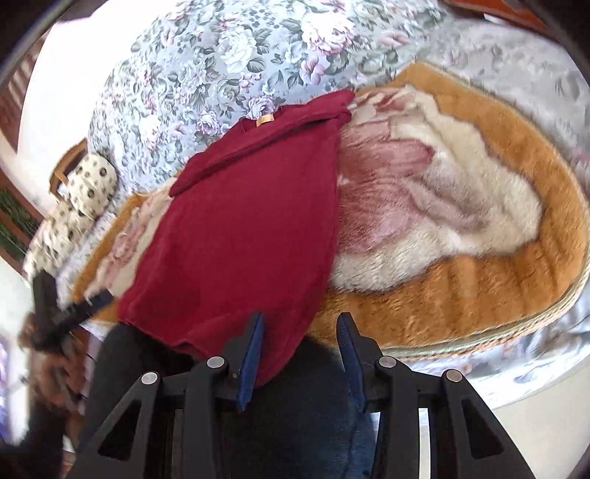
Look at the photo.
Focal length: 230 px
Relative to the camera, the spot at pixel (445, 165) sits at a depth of 15.5 centimeters.
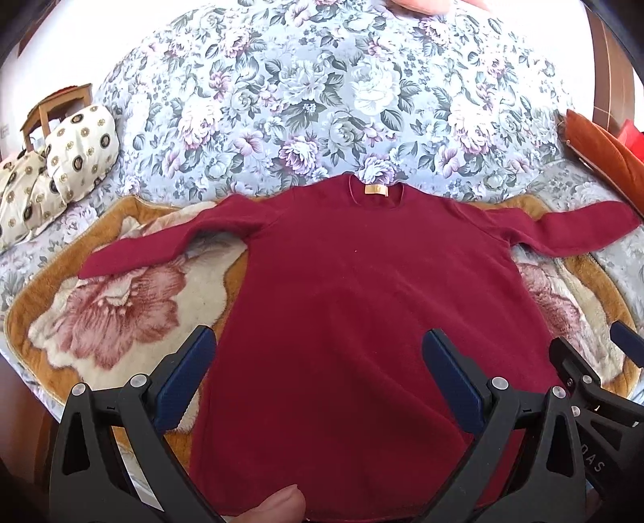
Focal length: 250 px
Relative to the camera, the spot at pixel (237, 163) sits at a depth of 46.7 centimeters.
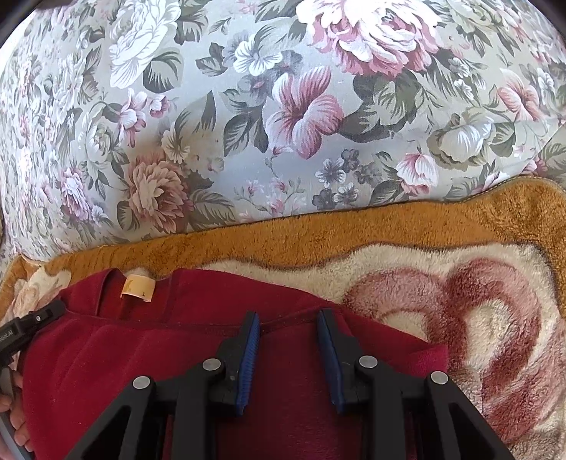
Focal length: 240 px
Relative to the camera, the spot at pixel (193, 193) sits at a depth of 20.6 centimeters.
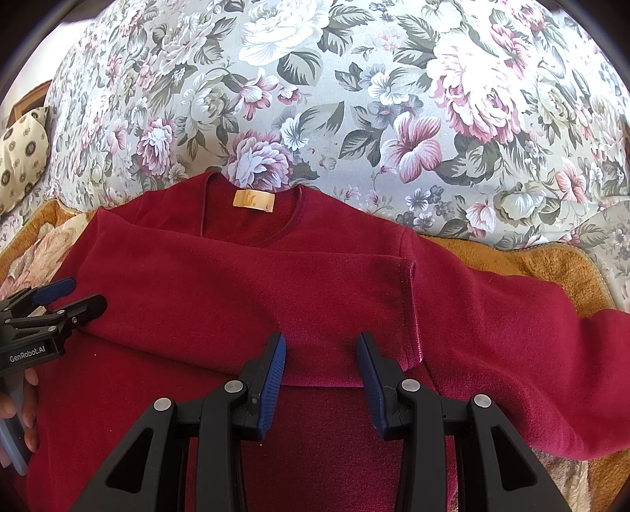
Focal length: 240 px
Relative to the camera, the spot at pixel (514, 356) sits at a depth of 9.4 centimeters.
